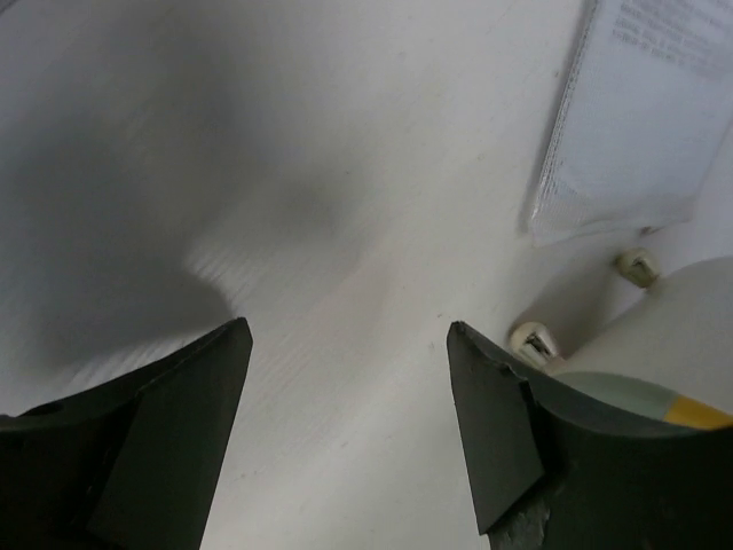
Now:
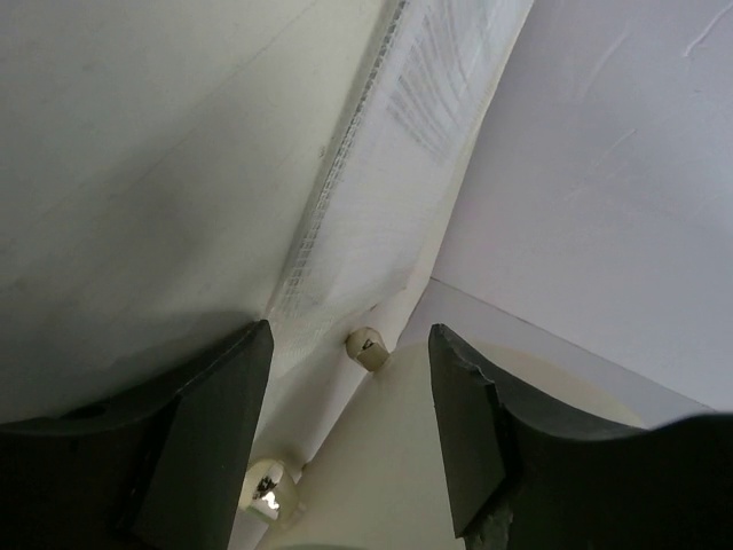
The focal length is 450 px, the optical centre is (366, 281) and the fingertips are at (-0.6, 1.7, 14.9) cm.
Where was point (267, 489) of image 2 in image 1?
[534, 341]
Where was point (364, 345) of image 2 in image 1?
[634, 263]
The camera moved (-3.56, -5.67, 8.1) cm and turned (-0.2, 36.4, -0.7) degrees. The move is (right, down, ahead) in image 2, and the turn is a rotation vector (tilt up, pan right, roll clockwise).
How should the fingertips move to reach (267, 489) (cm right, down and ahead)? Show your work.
Same point in image 1: (534, 341)
Lens distortion: small
Without the rotation = (534, 341) rotated by (0.2, -36.4, 0.7) degrees = (237, 338)
Disparity in y = 338 - 489 = -151 px
Pixels from centre = 338 - 281 = 57 px
Depth = (focal length * move down - pixels from centre * move ahead) / disparity = (450 * (-5.67) - 57 * 8.1) / (-151) = (-2551.5 - 461.7) / (-151) = -3013.2 / (-151) = 20.0 cm
Right of the camera = (x - centre x) * depth / focal length = (267 - 366) * 20.0 / 450 = -4.4 cm
Down from the camera = (y - centre y) * depth / focal length = (489 - 281) * 20.0 / 450 = 9.2 cm
From the fingertips = (right, down, depth) - fingertips = (-4.4, 9.2, 20.0) - (-0.6, 1.7, 14.9) = (-3.8, 7.5, 5.1) cm
Between the fingers? no
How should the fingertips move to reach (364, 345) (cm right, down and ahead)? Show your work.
Same point in image 1: (634, 263)
Lens distortion: small
Without the rotation = (634, 263) rotated by (0.2, -36.4, 0.7) degrees = (322, 265)
Disparity in y = 265 - 345 = -80 px
Pixels from centre = 265 - 281 = -16 px
Depth = (focal length * move down - pixels from centre * move ahead) / disparity = (450 * (-5.67) - (-16) * 8.1) / (-80) = (-2551.5 - (-129.6)) / (-80) = -2421.9 / (-80) = 30.3 cm
Right of the camera = (x - centre x) * depth / focal length = (364 - 366) * 30.3 / 450 = -0.1 cm
Down from the camera = (y - centre y) * depth / focal length = (345 - 281) * 30.3 / 450 = 4.3 cm
From the fingertips = (right, down, depth) - fingertips = (-0.1, 4.3, 30.3) - (-0.6, 1.7, 14.9) = (0.5, 2.6, 15.4) cm
Between the fingers? no
